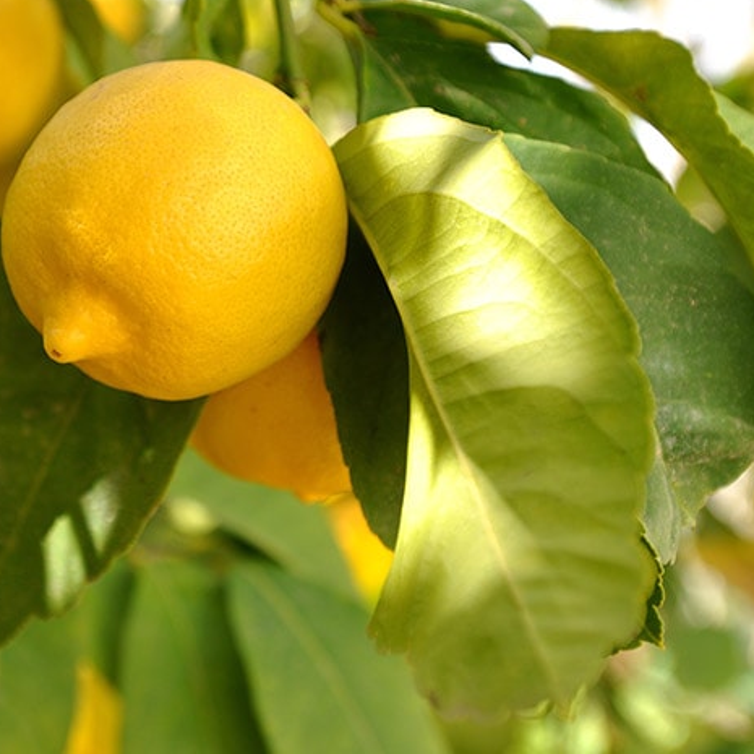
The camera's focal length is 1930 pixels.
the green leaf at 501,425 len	0.105 m
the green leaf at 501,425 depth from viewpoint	0.351 m
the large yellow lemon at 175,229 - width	0.065 m
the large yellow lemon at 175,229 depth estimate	0.376 m
